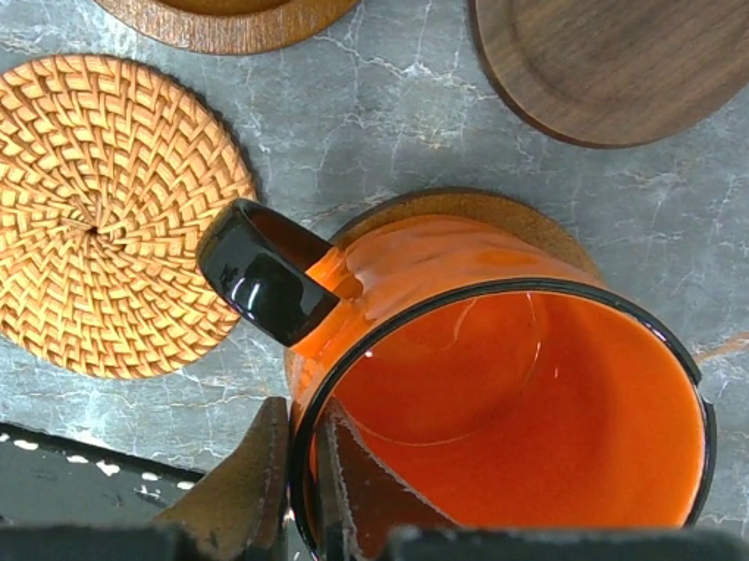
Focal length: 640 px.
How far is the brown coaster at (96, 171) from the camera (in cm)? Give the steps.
Actual span: about 10.6 cm
Edge pixels: (72, 369), (113, 59)
Span in pixels = sqrt((113 - 72)^2 + (369 - 59)^2) = 313 px
Depth = focal length * actual span / span in pixels = 640 * 10.6 / 313 = 21.7 cm
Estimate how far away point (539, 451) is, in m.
0.176
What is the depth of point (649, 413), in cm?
14.2
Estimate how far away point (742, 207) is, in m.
0.200
